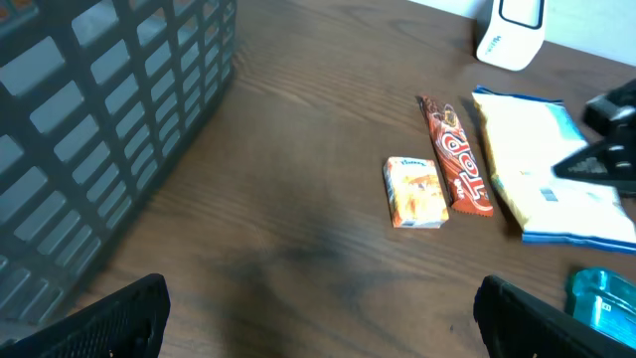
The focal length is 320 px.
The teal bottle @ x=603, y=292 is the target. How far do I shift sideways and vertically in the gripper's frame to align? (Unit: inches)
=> right by 10.7; down by 6.3
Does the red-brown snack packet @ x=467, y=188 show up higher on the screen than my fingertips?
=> Yes
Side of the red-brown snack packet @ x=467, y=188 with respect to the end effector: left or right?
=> right
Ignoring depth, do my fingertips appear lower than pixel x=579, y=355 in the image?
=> No
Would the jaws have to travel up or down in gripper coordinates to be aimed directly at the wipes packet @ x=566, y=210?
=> down
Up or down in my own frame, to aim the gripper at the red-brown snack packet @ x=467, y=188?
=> down
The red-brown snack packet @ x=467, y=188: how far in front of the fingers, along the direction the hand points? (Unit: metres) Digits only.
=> 0.245
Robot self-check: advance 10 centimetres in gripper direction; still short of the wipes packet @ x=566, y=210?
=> Yes
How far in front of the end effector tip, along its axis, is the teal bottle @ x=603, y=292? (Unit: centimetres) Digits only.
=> 15.7
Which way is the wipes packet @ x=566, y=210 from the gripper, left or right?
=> right
